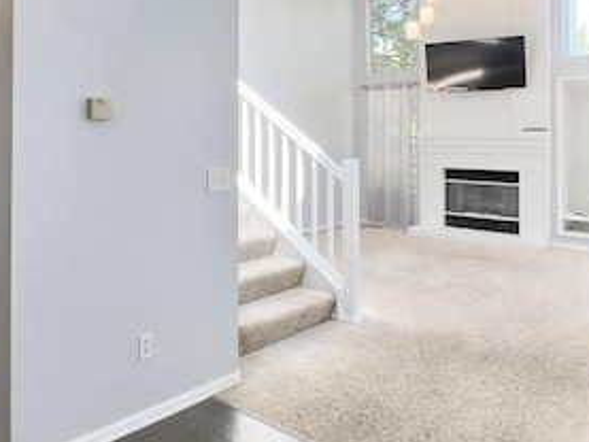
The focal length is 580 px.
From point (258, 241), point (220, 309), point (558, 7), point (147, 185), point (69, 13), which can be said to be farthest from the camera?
point (558, 7)

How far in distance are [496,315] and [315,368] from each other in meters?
1.83

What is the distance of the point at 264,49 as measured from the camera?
733cm

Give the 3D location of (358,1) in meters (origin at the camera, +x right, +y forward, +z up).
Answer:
(0.91, 9.01, 3.40)

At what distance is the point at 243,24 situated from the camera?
6.88m

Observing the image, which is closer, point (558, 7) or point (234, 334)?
point (234, 334)

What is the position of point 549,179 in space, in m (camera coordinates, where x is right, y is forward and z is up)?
(2.77, 7.65, 0.56)

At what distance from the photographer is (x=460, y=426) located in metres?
3.03

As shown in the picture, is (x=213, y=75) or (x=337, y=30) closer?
(x=213, y=75)

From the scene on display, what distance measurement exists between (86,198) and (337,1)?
732 cm

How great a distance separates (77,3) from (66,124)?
50 cm

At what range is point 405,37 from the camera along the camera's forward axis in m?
8.80

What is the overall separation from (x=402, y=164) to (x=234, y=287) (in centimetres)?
608

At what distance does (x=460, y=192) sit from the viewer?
826 centimetres

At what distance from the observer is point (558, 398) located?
3442 millimetres

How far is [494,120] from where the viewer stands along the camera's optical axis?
7896 millimetres

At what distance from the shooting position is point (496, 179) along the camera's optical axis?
315 inches

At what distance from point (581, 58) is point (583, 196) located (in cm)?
167

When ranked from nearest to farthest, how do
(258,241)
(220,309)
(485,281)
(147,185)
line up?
(147,185)
(220,309)
(258,241)
(485,281)

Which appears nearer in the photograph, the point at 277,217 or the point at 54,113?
the point at 54,113

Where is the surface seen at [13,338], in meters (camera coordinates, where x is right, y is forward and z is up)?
(-1.06, 2.08, -0.45)

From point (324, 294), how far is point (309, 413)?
1.41 m

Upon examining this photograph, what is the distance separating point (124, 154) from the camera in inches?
93.9
